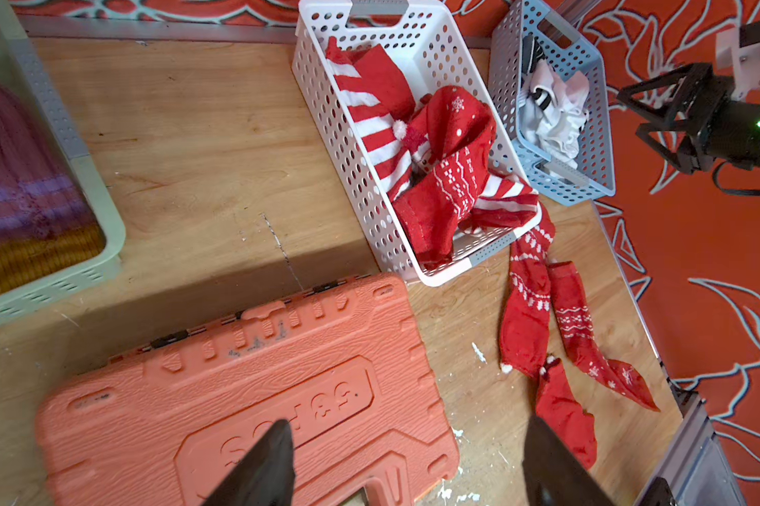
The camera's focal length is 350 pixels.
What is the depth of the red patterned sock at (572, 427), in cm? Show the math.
Physical size ≈ 14.2 cm
Edge pixels: (541, 374), (593, 463)
Apparent size = √((593 − 541)² + (463 − 374)²) = 103 px
Distance from the camera = focal length × physical size ÷ apparent size = 350 × 14.2 ÷ 103 = 48.3 cm
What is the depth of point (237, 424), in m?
0.244
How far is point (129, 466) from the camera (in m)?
0.213
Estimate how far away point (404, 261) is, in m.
0.339
